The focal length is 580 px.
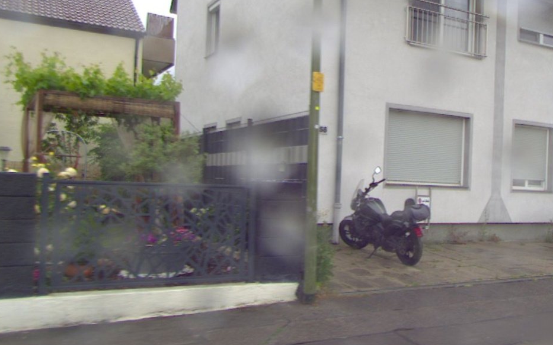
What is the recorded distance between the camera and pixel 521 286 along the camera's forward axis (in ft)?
24.6

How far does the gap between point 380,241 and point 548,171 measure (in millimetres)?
6581

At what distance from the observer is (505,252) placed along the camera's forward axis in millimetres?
10093

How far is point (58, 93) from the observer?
9.87 meters

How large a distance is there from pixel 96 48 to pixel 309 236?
18.3 metres

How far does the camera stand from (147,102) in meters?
10.5

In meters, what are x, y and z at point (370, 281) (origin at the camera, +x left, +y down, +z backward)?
(-1.22, 1.36, -7.47)

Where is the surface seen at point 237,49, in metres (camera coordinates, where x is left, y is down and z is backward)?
(0.87, -2.79, -14.01)

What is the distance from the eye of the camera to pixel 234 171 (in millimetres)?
9078

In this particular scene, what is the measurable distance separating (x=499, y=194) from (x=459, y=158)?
1377mm

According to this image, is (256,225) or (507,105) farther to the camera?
(507,105)

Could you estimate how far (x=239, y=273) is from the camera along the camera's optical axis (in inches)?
255

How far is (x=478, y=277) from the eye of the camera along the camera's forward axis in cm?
800

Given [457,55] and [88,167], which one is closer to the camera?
[457,55]

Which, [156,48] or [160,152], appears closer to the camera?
[160,152]

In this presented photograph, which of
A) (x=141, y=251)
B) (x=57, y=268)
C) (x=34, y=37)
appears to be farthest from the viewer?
(x=34, y=37)

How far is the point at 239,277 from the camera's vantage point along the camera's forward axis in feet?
21.6

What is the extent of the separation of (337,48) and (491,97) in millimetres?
4111

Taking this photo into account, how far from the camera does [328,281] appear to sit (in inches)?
287

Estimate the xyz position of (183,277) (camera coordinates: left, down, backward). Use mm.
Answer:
(979, 1087, -6410)

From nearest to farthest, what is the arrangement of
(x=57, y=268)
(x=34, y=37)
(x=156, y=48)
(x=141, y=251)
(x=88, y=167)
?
(x=141, y=251)
(x=57, y=268)
(x=88, y=167)
(x=34, y=37)
(x=156, y=48)

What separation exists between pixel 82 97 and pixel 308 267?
5381mm

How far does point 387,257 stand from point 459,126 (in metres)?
5.05
